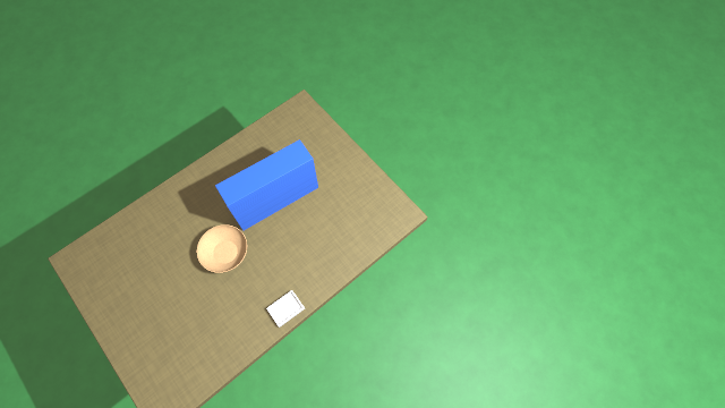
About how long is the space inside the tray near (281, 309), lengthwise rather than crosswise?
6.3 centimetres
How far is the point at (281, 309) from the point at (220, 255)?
20.0 centimetres
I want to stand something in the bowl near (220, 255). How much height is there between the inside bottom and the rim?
2.9 centimetres
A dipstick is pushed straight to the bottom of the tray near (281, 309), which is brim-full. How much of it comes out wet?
0.8 centimetres
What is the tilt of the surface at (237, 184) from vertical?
90°
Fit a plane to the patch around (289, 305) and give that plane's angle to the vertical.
90°
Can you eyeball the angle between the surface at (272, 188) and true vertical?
1°
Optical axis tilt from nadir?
24°
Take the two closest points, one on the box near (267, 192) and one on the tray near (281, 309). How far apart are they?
19.4 centimetres
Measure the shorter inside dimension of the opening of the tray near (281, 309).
4.4 centimetres
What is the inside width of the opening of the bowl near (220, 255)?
11.3 centimetres
